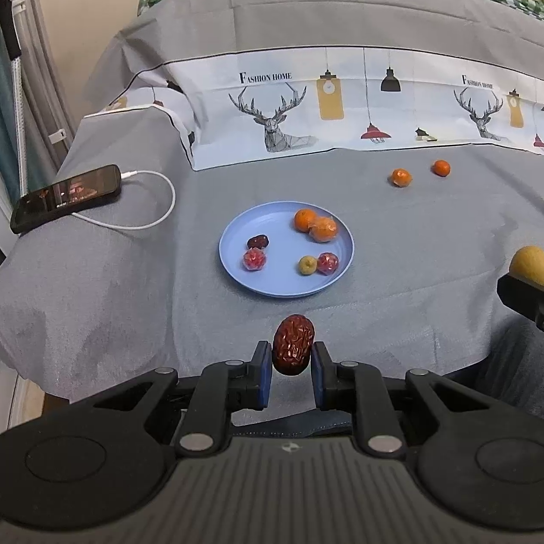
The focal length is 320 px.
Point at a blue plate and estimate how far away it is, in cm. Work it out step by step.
Location: (279, 278)
Endpoints: (219, 249), (354, 249)
Size in pixels = 354 - 219 = 135 px
True size ≈ 20.3 cm
Distance = focal length × true size / size in pixels = 320 × 20.3 / 135 = 48.1 cm
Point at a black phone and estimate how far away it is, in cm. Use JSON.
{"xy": [92, 189], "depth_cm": 34.2}
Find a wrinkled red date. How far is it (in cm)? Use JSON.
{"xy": [293, 338], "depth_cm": 15.2}
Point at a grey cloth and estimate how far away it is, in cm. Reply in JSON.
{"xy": [518, 373], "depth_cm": 30.3}
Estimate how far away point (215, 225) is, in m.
0.55
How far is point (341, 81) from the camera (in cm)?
70.8
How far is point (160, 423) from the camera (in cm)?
7.2
